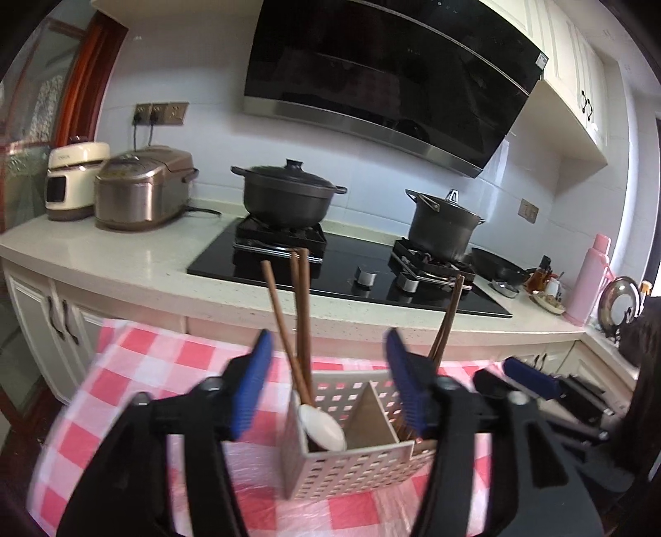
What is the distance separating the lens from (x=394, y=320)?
0.437 meters

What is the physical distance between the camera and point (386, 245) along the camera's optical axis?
924 millimetres

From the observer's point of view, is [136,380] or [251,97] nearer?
[136,380]

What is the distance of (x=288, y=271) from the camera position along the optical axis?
0.520m

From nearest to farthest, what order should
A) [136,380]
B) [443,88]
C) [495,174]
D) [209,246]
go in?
[136,380] < [209,246] < [443,88] < [495,174]

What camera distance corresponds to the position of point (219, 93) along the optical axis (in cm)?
69.7

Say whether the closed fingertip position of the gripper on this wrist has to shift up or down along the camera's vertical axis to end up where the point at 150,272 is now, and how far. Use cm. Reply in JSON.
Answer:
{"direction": "up", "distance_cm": 3.4}

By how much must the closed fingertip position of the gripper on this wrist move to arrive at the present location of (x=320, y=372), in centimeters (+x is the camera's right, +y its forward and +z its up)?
(-0.7, 8.0, -5.3)

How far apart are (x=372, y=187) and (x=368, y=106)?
0.322 meters

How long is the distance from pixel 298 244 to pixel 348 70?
0.544 meters

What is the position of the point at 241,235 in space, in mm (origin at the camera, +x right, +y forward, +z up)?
(-200, 554, 83)

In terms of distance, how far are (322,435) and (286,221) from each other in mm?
488

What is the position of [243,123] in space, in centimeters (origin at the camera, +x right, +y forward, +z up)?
(-30.8, 76.4, 53.0)

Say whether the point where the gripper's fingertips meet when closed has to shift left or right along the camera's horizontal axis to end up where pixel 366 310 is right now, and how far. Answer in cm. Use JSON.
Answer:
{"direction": "right", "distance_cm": 6.7}

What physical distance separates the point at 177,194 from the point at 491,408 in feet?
2.566

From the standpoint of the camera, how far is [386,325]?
0.417 m

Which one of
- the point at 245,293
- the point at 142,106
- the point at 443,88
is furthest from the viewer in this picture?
the point at 142,106

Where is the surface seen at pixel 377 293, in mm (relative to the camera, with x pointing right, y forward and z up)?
(99, 519, -44)

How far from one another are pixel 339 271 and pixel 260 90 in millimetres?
608

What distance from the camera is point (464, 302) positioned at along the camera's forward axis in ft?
1.935

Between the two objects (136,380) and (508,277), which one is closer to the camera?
(136,380)

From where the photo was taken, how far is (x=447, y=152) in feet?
2.575

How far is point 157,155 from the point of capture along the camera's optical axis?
50.9 centimetres

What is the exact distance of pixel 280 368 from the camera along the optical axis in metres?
0.396

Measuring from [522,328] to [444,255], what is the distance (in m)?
0.308

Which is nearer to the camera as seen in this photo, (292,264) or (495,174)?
(292,264)

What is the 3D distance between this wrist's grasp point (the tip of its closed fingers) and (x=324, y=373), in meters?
0.098
